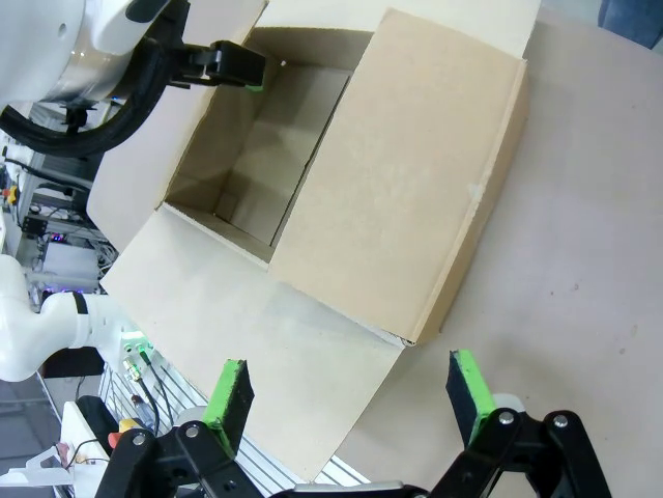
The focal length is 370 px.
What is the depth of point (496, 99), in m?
0.247
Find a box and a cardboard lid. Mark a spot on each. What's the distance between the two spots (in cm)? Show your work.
Box: pixel (353, 175), depth ≈ 26.5 cm
Cardboard lid: pixel (376, 230), depth ≈ 26.3 cm
Gap in the image plane ≈ 4.3 cm
Depth gap = 26.5 − 26.3 = 0.2 cm
Total distance = √(gap in the image plane² + depth gap²) = √(4.3² + 0.2²) = 4.3 cm
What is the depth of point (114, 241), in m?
0.651
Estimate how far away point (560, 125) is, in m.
0.320
